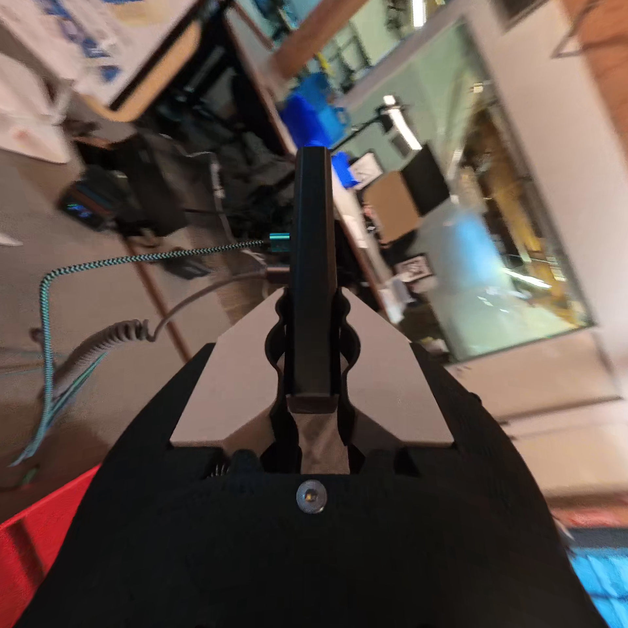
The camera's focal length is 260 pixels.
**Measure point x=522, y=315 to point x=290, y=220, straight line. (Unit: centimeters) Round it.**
313

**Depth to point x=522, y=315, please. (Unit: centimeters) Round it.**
331

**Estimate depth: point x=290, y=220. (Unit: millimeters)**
2234

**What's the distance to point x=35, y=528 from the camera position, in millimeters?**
331

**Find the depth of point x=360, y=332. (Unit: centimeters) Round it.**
10

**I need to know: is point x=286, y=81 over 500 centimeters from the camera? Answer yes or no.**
no

